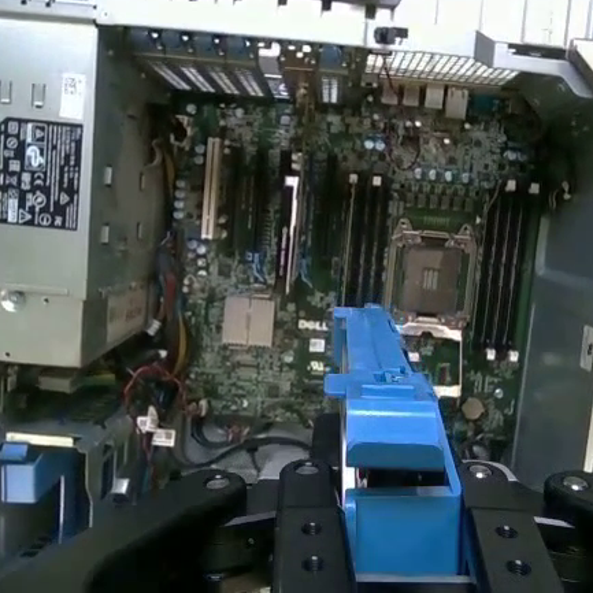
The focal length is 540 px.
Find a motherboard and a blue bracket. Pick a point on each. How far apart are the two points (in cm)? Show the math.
Motherboard: pixel (311, 210), depth ≈ 47.7 cm
Blue bracket: pixel (403, 530), depth ≈ 10.6 cm
Gap in the image plane ≈ 11.0 cm
Depth gap = 47.7 - 10.6 = 37.1 cm
Straight-line distance = √(gap in the image plane² + depth gap²) = √(11.0² + 37.1²) = 38.7 cm
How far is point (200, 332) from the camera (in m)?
0.491
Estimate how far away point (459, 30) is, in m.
0.319
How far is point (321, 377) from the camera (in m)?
0.499
